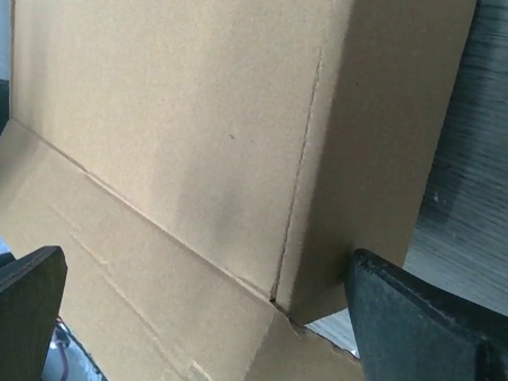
left or right for the plain brown corrugated cardboard box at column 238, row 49 Looks like right.
What is the projected distance from the fingertips to the plain brown corrugated cardboard box along the approach direction (centimeters)? Approximately 4.8cm.
